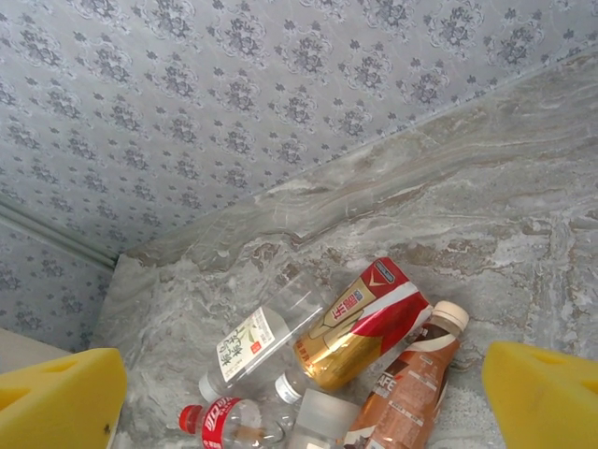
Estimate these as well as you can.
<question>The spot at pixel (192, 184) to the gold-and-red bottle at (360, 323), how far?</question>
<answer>about 44.7 cm</answer>
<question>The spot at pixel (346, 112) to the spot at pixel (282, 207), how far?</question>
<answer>about 18.0 cm</answer>
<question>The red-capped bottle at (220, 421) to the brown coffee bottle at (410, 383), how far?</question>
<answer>about 20.5 cm</answer>
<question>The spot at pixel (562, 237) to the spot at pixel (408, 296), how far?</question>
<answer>about 16.2 cm</answer>
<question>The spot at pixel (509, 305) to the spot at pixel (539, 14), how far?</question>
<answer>about 35.0 cm</answer>
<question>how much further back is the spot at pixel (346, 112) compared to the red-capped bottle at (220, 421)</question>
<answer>about 16.5 cm</answer>
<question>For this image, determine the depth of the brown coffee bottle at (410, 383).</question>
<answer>about 30.8 cm</answer>
